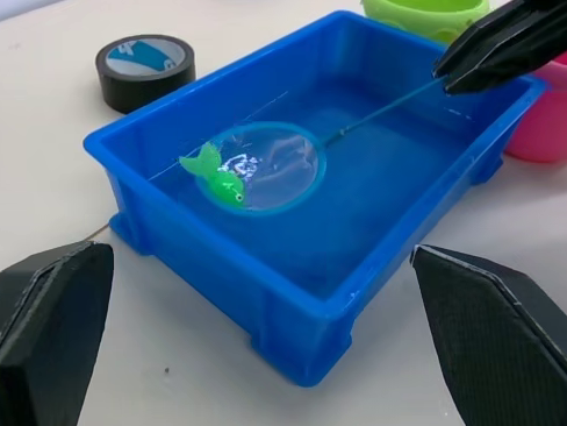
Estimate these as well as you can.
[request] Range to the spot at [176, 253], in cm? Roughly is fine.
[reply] 27 centimeters
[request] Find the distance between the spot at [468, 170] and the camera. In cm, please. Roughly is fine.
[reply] 27 centimeters
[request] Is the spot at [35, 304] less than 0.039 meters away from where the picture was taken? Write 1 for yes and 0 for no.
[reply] 0
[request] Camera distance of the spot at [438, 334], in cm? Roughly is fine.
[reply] 9 centimeters
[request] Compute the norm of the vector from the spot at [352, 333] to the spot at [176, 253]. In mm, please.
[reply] 117 millimeters
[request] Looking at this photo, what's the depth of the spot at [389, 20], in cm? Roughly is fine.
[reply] 42 centimeters
